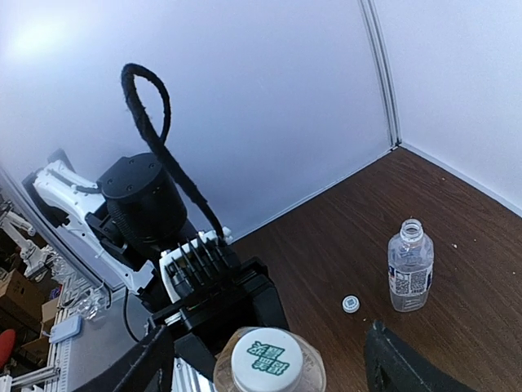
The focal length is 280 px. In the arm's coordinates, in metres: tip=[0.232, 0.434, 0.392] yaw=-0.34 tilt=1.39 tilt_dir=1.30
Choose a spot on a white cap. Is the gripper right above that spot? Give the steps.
White cap: at (267, 355)
Spot straight below the gripper: (276, 350)
Offset right in the image ~ -0.003 m
Offset up in the image ~ -0.002 m
Image right, in the arm's axes = (cos(yaw), sin(yaw)) = (cos(-0.34), sin(-0.34)) = (0.943, -0.333)
Image up, in the arm's axes = (-sin(yaw), cos(yaw)) = (0.333, 0.943)
Move = offset right * image right + offset up * image up = -0.003 * (0.943, -0.333) + (-0.002) * (0.333, 0.943) = (-0.003, -0.001) m
Goal = tip + move = (0.232, 0.434) + (-0.003, -0.001) = (0.229, 0.433) m
Distance to move = sqrt((-0.003)**2 + (-0.001)**2) = 0.003 m
Lined up (within 0.02 m)? 0.003 < 0.02, so yes
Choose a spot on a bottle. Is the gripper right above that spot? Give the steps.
Bottle: at (410, 248)
Spot straight below the gripper: (276, 350)
Offset right in the image ~ 0.125 m
Offset up in the image ~ 0.181 m
Image right, in the arm's axes = (cos(yaw), sin(yaw)) = (cos(-0.34), sin(-0.34)) = (0.943, -0.333)
Image up, in the arm's axes = (-sin(yaw), cos(yaw)) = (0.333, 0.943)
Move = offset right * image right + offset up * image up = 0.125 * (0.943, -0.333) + 0.181 * (0.333, 0.943) = (0.178, 0.129) m
Goal = tip + move = (0.232, 0.434) + (0.178, 0.129) = (0.410, 0.563) m
Distance to move = sqrt(0.178**2 + 0.129**2) = 0.220 m
Lined up (within 0.02 m)? 0.220 >= 0.02, so no
